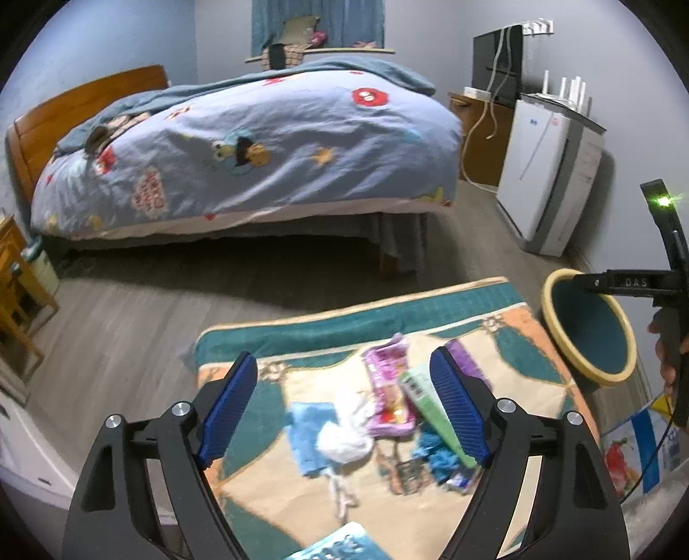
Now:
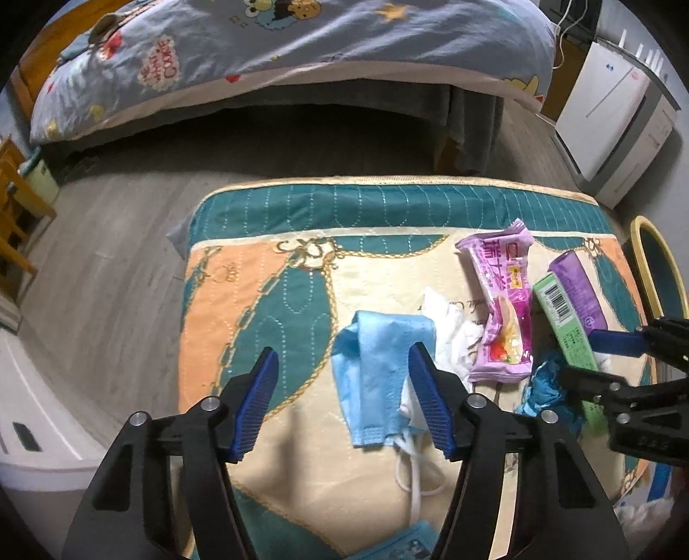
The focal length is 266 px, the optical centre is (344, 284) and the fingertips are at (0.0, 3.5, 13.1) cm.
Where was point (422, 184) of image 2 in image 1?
[340, 316]
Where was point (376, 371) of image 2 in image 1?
[304, 431]
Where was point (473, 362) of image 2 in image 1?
[370, 425]
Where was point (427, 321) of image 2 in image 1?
[329, 405]
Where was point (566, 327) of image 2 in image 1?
[422, 401]
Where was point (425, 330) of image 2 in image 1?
[327, 409]
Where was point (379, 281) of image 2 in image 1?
[313, 383]
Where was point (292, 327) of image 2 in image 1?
[263, 413]
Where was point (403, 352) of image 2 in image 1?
[319, 421]
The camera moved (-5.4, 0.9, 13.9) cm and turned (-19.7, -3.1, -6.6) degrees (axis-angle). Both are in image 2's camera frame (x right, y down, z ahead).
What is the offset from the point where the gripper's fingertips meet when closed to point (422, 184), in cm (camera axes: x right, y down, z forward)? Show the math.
In image 1: (340, 316)
Lens distortion: too large to triangulate
Depth ≈ 22.4 cm
Right of the camera ≈ 7.2 cm
Down from the camera ≈ -9.2 cm
From the fingertips = (right, down, depth) − fingertips = (7.2, -9.2, 22.4) − (0.0, 3.5, 13.1) = (7.2, -12.7, 9.3) cm
Between the fingers? no
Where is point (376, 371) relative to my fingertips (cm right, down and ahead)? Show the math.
In image 1: (304, 431)
Lens distortion: too large to triangulate
Depth ≈ 13.0 cm
Right of the camera ≈ 1.6 cm
Down from the camera ≈ 4.4 cm
From the fingertips = (right, down, depth) − fingertips = (1.6, 4.4, 13.0) − (0.0, 3.5, 13.1) = (1.6, 0.9, -0.1) cm
Between the fingers? yes
